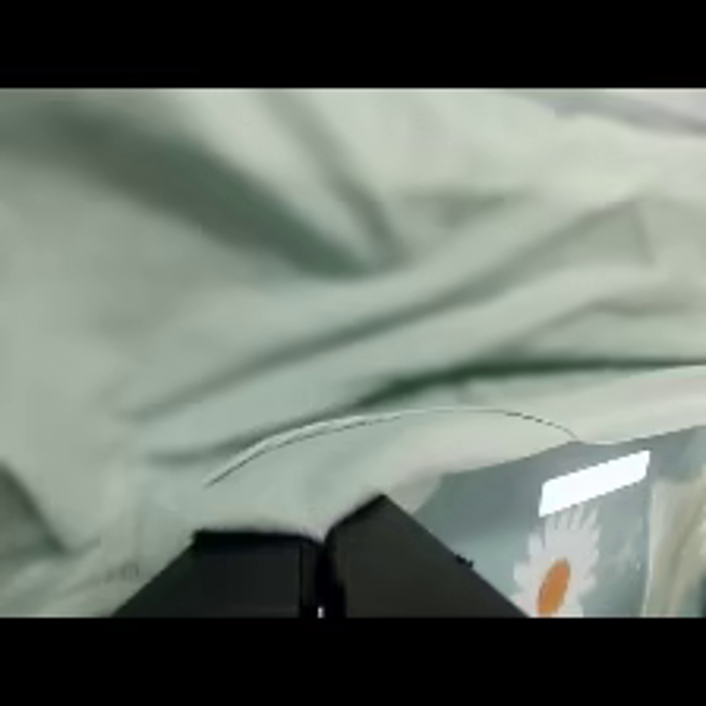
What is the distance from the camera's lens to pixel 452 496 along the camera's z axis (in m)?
0.39

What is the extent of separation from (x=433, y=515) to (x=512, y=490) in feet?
0.23

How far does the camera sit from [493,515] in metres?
0.42

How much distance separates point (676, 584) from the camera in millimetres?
638

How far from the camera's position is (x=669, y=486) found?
23.17 inches

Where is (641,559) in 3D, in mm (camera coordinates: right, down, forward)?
(237, 148, 575)

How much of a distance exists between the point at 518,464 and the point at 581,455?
7.4cm

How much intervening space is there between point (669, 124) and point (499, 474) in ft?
0.79

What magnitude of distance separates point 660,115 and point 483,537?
0.884 ft

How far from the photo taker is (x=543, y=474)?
44.9 cm

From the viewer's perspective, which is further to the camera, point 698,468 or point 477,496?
point 698,468

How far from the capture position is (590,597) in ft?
1.73

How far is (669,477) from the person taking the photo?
0.58 m

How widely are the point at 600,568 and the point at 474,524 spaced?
0.17m

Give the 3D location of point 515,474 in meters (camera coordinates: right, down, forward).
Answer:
(0.105, 0.061, 0.427)

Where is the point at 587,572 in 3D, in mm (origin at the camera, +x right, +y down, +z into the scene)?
(176, 141, 515)

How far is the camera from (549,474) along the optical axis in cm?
45.5

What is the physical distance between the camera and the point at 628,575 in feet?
1.85

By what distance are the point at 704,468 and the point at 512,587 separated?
275mm
